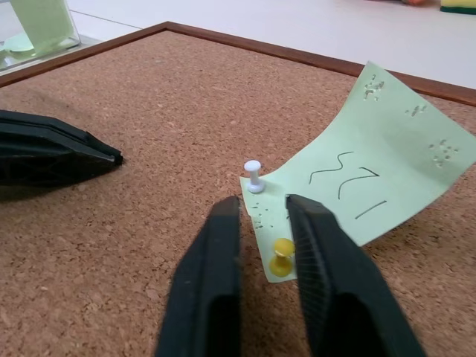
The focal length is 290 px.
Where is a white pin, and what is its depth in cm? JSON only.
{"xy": [255, 186], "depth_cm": 12.4}
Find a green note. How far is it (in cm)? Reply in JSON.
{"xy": [390, 152], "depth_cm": 10.7}
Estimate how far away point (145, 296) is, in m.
0.094
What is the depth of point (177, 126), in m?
0.167
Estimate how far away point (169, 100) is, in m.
0.190
